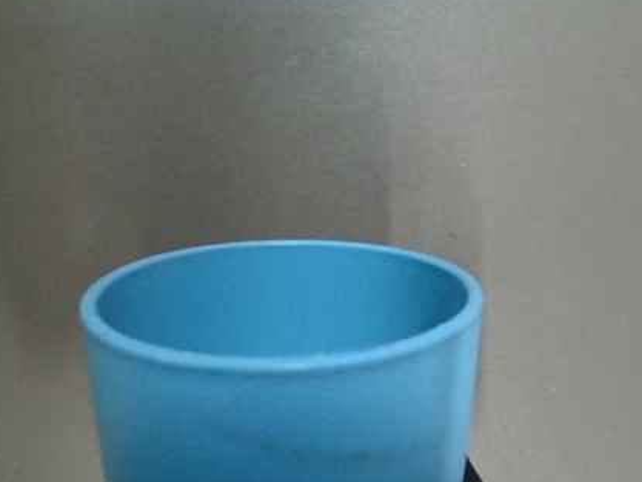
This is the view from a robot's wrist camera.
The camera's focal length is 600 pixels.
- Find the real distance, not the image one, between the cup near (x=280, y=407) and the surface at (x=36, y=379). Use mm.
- Going straight from the cup near (x=280, y=407) to the surface at (x=36, y=379) covers 118 mm.
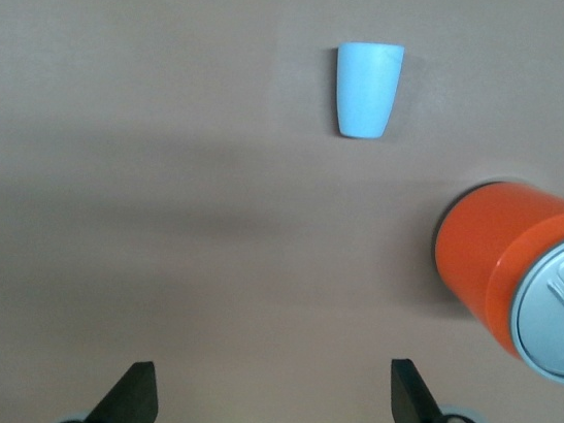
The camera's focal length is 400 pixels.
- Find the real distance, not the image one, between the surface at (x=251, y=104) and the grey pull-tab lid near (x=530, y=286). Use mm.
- Going straight from the surface at (x=251, y=104) to the grey pull-tab lid near (x=530, y=286) covers 385 mm.
